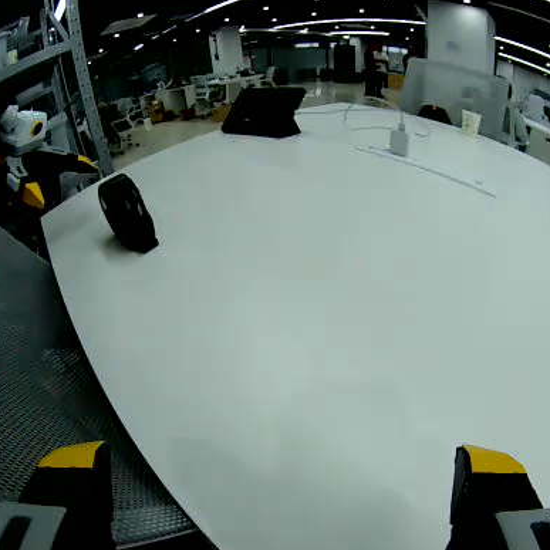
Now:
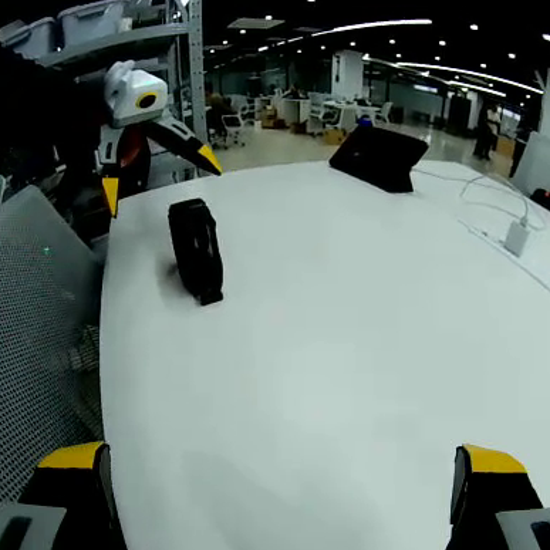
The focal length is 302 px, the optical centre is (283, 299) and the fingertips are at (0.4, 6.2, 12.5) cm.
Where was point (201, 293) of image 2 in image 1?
[139, 247]
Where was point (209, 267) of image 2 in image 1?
[142, 225]
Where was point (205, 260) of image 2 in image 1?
[137, 219]
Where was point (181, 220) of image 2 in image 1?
[110, 192]
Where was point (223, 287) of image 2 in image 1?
[157, 235]
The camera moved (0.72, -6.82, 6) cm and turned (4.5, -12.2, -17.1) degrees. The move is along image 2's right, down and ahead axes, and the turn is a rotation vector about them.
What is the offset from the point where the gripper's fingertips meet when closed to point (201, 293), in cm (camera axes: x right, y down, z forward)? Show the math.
Match in image 1: (139, 247)
Lens distortion: too large to triangulate
Depth by eye ≈ 29.4 cm
Right of the camera ≈ -8.2 cm
Down from the camera ≈ -0.6 cm
Offset = (right, down, depth) − fingertips = (-8.2, -0.6, 29.4) − (0.4, 6.2, 12.5) = (-8.6, -6.8, 16.9) cm
Between the fingers? no
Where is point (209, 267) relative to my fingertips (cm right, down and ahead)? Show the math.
Match in image 1: (142, 225)
Lens distortion: too large to triangulate
Depth by eye ≈ 29.4 cm
Right of the camera ≈ -7.4 cm
Down from the camera ≈ -3.1 cm
Offset = (right, down, depth) − fingertips = (-7.4, -3.1, 29.4) − (0.4, 6.2, 12.5) = (-7.8, -9.3, 16.9) cm
Between the fingers? no
